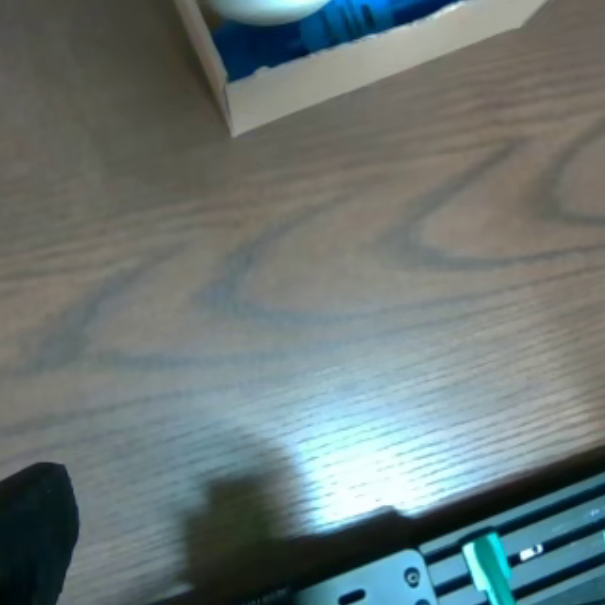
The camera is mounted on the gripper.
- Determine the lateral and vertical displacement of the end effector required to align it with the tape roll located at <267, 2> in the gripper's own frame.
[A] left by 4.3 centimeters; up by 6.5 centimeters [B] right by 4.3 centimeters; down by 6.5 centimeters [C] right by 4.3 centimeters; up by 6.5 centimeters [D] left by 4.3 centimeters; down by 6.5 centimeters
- A
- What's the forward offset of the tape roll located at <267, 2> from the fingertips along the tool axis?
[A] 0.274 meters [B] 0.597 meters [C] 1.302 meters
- A
